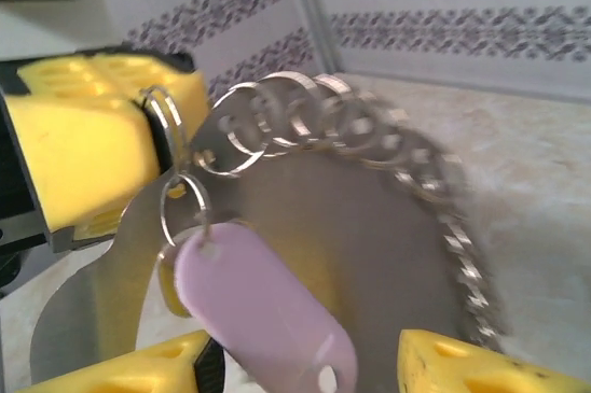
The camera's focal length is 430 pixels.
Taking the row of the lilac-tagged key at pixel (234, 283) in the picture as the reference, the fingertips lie below it.
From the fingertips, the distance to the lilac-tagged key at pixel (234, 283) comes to 2.3 centimeters.
